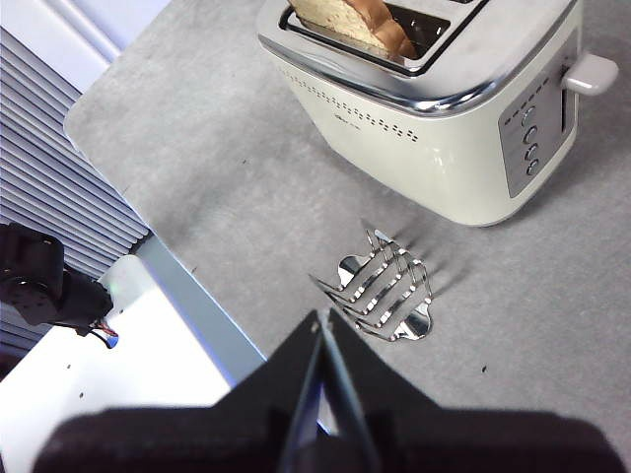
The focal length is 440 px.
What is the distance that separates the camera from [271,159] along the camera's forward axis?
570 mm

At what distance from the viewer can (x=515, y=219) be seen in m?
0.404

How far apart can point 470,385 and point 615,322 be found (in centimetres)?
11.9

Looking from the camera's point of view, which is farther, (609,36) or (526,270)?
(609,36)

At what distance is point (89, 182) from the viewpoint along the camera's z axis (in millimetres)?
1315

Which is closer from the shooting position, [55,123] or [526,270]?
[526,270]

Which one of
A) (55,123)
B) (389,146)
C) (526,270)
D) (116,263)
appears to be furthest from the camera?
(55,123)

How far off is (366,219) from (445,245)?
0.090m

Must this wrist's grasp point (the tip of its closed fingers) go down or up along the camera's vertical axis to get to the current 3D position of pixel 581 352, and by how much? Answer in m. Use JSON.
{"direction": "down", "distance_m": 0.060}

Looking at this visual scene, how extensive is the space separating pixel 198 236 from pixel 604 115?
457 mm

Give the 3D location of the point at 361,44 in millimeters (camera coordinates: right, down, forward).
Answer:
(28, -138, 324)

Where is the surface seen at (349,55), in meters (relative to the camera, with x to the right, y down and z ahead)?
(0.019, -0.131, 0.324)

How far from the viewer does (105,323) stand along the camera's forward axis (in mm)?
569

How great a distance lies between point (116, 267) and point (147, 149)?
0.196 m

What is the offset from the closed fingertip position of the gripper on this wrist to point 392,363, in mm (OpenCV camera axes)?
(61, 84, 271)

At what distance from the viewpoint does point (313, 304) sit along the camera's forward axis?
452mm

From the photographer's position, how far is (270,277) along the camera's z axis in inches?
19.24

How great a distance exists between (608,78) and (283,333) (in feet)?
1.126

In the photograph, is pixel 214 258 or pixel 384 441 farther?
pixel 214 258

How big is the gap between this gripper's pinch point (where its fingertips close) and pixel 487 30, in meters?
0.243

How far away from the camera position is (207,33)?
0.769 metres

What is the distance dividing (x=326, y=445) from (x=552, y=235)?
0.372 metres

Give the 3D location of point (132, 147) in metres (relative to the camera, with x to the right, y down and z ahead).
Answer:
(-0.304, -0.140, 0.711)

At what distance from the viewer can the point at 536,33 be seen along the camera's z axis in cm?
26.6

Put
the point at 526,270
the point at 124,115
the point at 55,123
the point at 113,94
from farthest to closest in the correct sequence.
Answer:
the point at 55,123, the point at 113,94, the point at 124,115, the point at 526,270

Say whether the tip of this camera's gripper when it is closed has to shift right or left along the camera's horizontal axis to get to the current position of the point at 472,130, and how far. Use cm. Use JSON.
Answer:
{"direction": "right", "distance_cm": 9.5}

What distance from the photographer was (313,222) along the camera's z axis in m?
0.498
